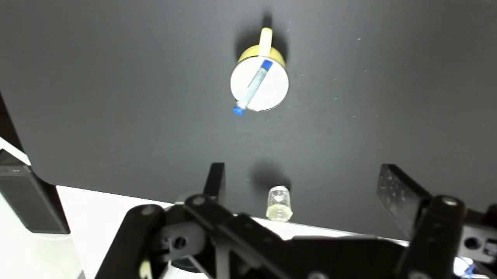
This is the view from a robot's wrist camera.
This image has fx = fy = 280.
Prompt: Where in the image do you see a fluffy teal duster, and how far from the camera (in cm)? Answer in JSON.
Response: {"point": null, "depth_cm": null}

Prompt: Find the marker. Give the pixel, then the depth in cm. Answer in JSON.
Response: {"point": [252, 87], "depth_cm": 45}

